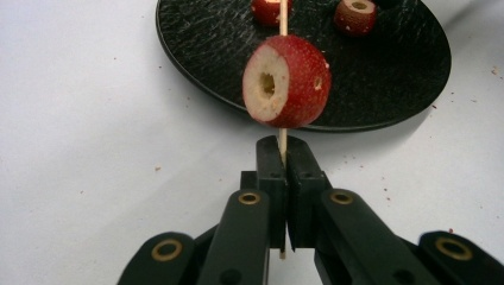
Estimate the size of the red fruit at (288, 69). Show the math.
True span: about 2.7 cm
Opposite edges: (275, 125), (297, 37)
Span in the image = sqrt((297 - 275)^2 + (125 - 37)^2) = 91 px
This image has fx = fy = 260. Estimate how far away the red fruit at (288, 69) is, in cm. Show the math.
Depth = focal length * true span / span in the image = 260 * 2.7 / 91 = 7.7 cm
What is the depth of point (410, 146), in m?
0.158
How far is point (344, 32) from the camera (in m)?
0.192
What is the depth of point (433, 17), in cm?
19.7
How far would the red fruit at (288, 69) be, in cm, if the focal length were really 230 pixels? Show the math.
Depth = focal length * true span / span in the image = 230 * 2.7 / 91 = 6.8 cm
